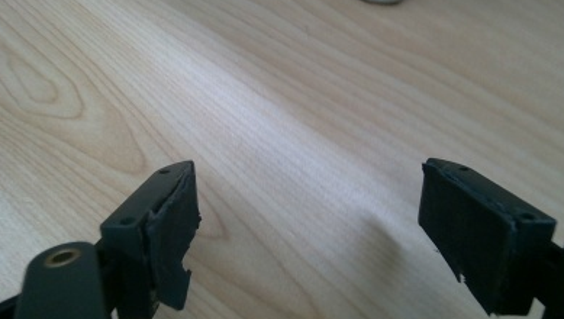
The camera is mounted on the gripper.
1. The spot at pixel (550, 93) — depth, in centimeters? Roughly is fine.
15 cm
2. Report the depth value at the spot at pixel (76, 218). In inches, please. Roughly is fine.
4 in
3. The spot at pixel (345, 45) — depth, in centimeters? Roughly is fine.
15 cm
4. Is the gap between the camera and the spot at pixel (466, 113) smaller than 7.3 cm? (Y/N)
N
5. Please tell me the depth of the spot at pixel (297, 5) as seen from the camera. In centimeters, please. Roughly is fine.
16 cm
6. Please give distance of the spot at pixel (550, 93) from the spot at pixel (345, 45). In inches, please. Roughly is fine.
4 in
